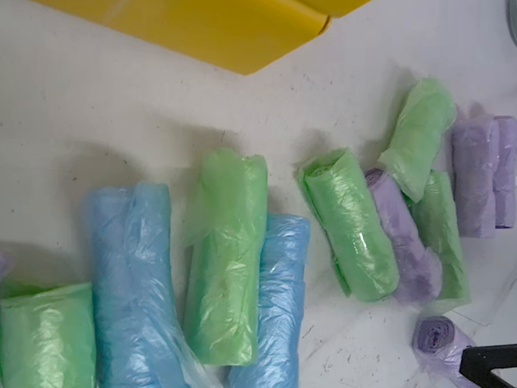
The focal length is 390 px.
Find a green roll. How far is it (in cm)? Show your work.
Pixel: (334, 187)
Endpoints: (327, 236), (378, 216)
Size in the image = sqrt((378 - 327)^2 + (236 - 216)^2) = 55 px
Real size: about 3.6 cm
Depth = focal length * real size / size in the image = 390 * 3.6 / 55 = 25.5 cm
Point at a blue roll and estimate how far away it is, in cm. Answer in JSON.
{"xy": [265, 383], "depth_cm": 22.3}
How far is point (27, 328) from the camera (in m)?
0.15
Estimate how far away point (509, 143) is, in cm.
39.1
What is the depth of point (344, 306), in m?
0.30
